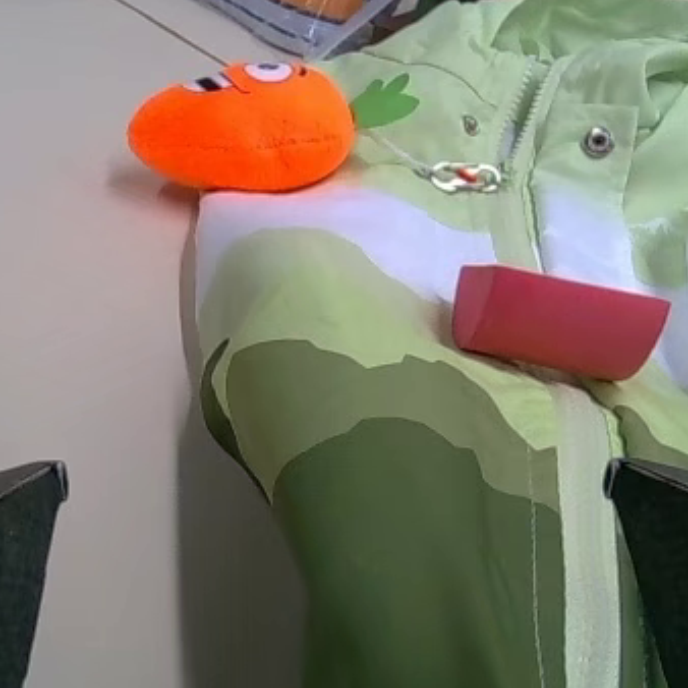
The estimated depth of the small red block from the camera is 0.20 m.
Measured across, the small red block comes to 0.02 m.
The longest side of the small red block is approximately 0.05 m.
